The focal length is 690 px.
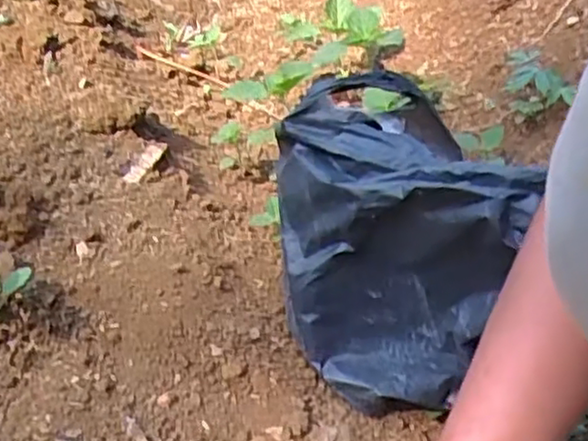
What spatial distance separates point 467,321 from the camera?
511 millimetres

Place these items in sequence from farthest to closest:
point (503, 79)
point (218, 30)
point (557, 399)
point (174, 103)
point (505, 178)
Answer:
point (218, 30) → point (174, 103) → point (503, 79) → point (505, 178) → point (557, 399)

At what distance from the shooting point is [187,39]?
1.12m

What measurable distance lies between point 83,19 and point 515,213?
0.70m

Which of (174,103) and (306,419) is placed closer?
(306,419)

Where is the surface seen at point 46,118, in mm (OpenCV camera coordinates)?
(-260, -107, 715)

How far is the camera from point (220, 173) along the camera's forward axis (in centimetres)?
75.7

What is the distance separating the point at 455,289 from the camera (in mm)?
513

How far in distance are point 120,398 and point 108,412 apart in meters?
0.01

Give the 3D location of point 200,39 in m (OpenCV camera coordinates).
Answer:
(-0.156, -0.300, 1.139)

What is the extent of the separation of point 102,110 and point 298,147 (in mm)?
285

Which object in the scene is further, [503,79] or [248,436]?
[503,79]

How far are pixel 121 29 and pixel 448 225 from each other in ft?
2.37

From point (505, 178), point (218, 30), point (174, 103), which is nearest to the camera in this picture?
point (505, 178)

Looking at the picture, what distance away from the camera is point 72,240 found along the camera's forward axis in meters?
0.57

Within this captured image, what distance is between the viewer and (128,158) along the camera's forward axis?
0.67 metres

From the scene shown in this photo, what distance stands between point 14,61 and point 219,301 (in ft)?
1.51

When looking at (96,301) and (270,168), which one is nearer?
(96,301)

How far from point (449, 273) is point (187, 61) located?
25.35 inches

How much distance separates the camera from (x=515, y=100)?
0.73 meters

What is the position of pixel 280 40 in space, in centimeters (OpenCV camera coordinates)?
(-2.1, -27.4, 105.0)

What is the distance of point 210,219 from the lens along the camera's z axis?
653 millimetres

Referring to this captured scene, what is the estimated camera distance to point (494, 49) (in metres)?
0.82
